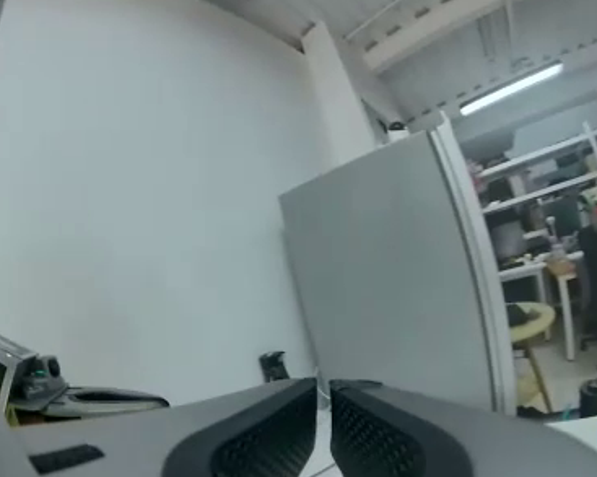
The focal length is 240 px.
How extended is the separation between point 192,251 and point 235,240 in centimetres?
14.9

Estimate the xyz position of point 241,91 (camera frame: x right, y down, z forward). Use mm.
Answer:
(-261, -654, 1017)

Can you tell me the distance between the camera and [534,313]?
2.890ft

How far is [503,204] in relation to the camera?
7.760ft

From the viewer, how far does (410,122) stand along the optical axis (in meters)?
3.251

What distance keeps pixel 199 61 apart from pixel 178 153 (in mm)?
507

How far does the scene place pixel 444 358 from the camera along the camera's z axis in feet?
1.665

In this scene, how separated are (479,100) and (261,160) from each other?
2.540 m

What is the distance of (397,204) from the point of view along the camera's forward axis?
1.950 ft

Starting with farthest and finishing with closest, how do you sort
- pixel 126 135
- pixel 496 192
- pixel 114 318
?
1. pixel 496 192
2. pixel 126 135
3. pixel 114 318

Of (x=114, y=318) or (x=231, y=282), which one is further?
(x=231, y=282)

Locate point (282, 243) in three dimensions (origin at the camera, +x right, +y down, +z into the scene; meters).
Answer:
(-0.062, 0.018, 0.923)

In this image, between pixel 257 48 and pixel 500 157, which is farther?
pixel 500 157

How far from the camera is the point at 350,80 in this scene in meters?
1.394

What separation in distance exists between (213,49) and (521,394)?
7.759ft

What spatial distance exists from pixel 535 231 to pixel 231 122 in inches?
122.97

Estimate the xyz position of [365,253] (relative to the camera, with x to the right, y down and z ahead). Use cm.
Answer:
(17.9, 3.8, 64.1)

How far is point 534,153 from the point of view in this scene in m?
2.091

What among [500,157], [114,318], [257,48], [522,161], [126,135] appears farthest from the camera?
[500,157]

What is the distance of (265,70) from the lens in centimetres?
120.4

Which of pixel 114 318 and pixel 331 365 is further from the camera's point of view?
pixel 331 365

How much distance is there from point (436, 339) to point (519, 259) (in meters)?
2.463

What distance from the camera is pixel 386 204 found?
24.08 inches
